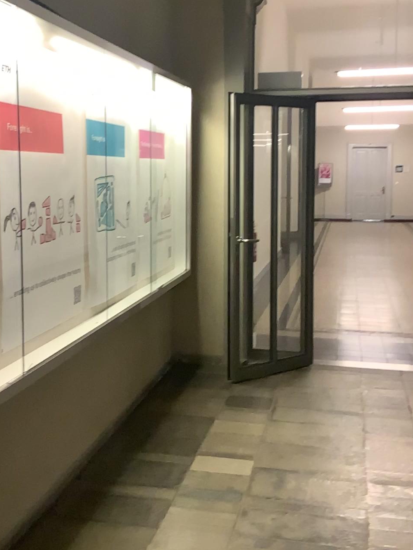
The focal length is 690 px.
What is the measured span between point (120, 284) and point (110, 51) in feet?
4.37

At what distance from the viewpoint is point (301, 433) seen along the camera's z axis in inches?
161

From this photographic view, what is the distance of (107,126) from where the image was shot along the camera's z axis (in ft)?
11.9

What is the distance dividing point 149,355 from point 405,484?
1926 millimetres

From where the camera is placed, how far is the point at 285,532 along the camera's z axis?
303 centimetres

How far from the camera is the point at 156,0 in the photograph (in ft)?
14.5

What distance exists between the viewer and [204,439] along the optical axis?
3991mm

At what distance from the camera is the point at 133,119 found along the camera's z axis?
402cm

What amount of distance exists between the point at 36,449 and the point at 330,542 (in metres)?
1.32

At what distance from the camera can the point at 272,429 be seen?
13.6 ft

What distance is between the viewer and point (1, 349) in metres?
2.66

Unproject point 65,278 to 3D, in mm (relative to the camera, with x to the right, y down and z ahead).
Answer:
(-673, 13, 3287)

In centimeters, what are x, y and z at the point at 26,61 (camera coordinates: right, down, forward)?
(-73, -87, 272)

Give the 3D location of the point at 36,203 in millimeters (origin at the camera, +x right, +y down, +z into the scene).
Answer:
(-728, -305, 2919)

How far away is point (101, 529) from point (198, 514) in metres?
0.44

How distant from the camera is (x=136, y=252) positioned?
13.9 ft

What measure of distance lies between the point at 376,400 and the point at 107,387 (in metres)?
1.80
